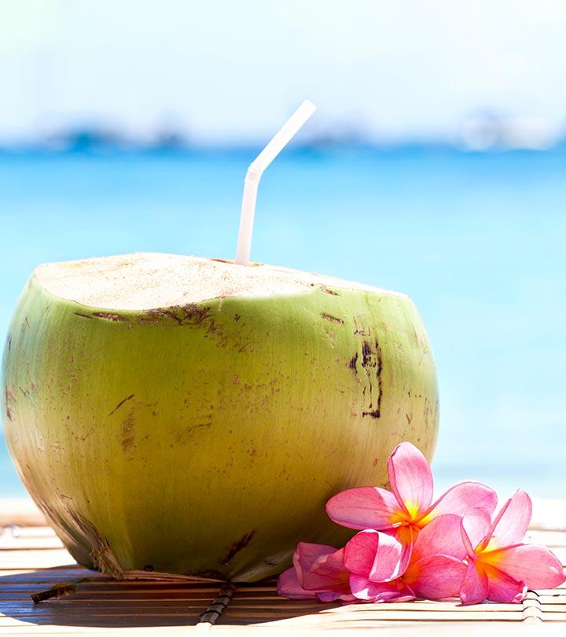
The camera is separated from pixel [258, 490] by 59.6 centimeters.
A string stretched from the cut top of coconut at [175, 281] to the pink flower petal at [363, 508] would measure 11.1 centimeters.
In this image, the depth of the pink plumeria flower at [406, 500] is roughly 59.0 centimeters.
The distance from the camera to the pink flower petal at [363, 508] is 59.3 centimeters.
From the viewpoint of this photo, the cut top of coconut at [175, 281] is 61.8 centimeters away.
